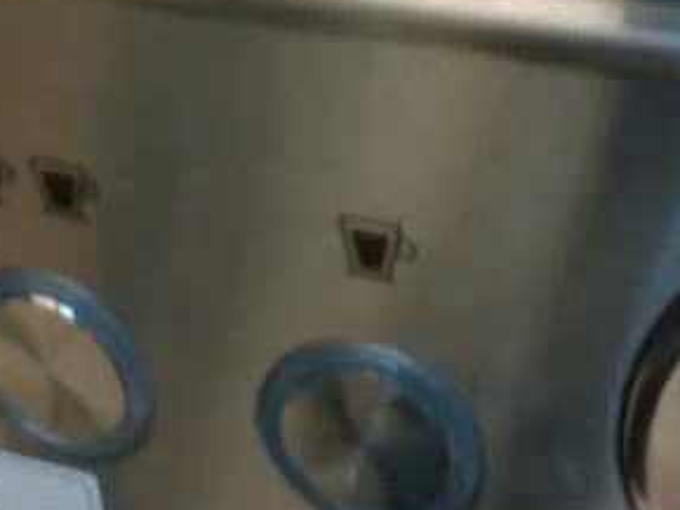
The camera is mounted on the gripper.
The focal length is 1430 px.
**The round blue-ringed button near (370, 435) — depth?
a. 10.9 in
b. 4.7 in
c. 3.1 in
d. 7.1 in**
b. 4.7 in

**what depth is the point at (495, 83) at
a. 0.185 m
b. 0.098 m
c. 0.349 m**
b. 0.098 m

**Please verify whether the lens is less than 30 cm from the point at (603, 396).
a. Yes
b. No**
a. Yes

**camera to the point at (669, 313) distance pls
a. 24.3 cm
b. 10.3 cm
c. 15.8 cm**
b. 10.3 cm

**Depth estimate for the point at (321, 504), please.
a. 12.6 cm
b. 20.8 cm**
a. 12.6 cm

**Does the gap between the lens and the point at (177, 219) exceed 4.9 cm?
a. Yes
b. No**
a. Yes

